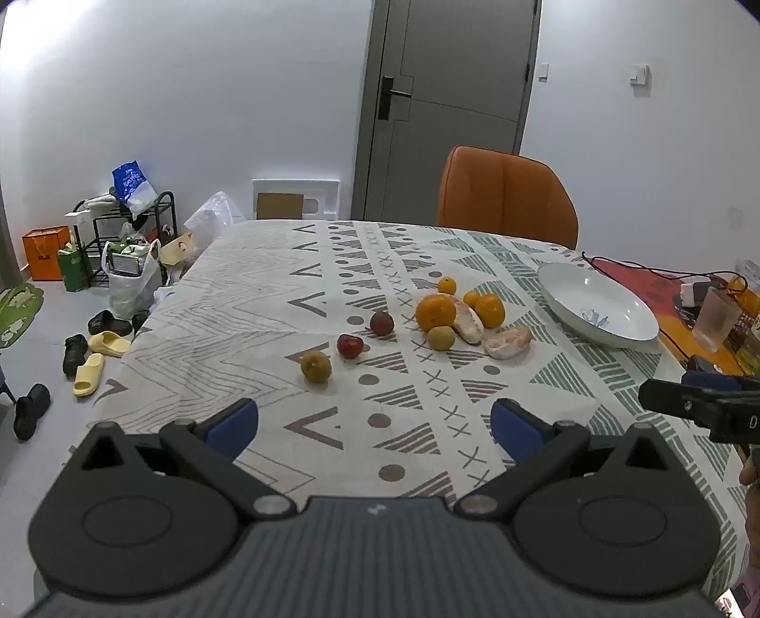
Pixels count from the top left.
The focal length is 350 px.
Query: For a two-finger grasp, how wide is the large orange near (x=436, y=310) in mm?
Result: 44
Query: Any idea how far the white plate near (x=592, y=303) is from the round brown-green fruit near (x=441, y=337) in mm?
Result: 308
